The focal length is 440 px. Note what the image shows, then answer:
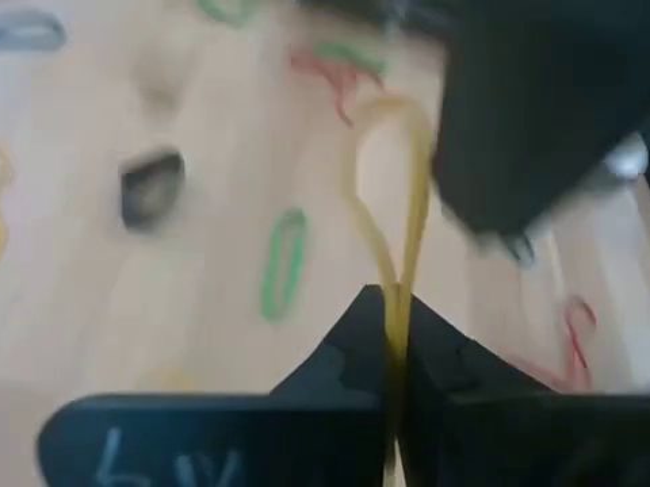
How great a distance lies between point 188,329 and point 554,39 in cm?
23.6

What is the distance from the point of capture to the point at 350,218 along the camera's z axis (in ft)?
1.073

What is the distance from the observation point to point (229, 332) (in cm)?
26.0

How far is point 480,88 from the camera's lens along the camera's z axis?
0.225ft

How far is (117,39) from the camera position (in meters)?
0.344

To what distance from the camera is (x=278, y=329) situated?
26.9 cm

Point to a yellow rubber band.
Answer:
(396, 215)

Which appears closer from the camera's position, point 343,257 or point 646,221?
point 343,257

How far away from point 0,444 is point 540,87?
25.5 centimetres

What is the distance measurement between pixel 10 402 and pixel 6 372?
0.049ft

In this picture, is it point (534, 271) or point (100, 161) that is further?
point (534, 271)

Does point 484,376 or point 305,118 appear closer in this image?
point 484,376

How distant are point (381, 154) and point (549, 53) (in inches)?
12.32

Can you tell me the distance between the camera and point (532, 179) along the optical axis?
67mm

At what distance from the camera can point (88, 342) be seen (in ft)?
0.771

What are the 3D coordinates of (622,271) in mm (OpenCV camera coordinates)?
(267, 25, 389)

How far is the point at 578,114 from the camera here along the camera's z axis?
60 mm

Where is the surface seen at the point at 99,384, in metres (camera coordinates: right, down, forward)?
(-0.115, 0.072, 0.227)
